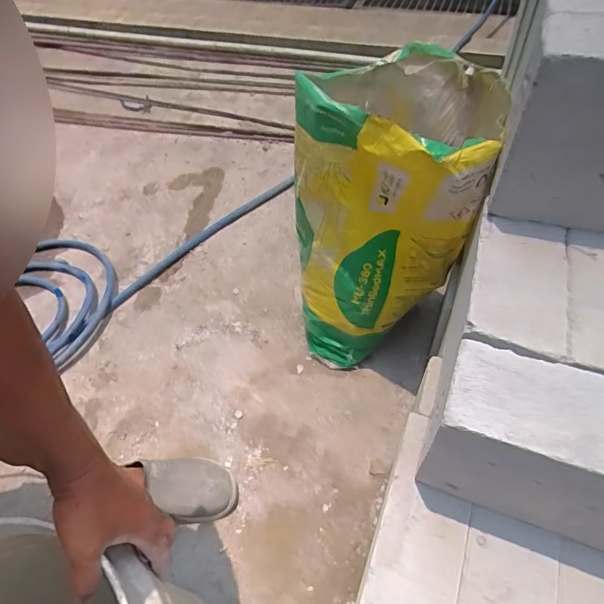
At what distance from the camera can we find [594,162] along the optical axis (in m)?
0.500

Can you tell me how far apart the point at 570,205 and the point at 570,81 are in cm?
15.8

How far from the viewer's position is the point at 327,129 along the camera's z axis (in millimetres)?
621

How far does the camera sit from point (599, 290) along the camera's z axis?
494 millimetres

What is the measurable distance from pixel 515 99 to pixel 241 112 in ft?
3.862

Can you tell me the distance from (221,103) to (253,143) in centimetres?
32.0

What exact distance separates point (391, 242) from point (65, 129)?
1381mm

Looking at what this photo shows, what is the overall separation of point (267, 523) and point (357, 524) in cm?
15.0

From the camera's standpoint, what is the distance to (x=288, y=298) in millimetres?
1043

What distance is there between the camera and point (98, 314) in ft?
3.413

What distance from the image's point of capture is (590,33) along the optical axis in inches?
18.12

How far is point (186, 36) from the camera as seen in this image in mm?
1987

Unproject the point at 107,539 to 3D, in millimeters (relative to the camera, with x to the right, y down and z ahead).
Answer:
(-165, 202, 375)

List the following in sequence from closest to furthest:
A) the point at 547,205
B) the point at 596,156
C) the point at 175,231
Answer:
the point at 596,156 → the point at 547,205 → the point at 175,231

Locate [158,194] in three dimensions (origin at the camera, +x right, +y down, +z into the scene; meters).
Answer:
(-0.437, -0.327, 1.344)

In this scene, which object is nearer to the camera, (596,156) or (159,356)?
(596,156)

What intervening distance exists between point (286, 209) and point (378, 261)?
55.1 cm

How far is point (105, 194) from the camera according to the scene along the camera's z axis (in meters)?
1.346

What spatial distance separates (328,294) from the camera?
804 mm

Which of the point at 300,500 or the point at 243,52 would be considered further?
the point at 243,52

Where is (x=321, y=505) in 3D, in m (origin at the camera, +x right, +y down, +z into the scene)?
(0.033, 0.342, 0.742)

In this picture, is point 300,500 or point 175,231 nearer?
point 300,500

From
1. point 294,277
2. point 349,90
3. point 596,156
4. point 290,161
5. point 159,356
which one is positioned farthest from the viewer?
point 290,161
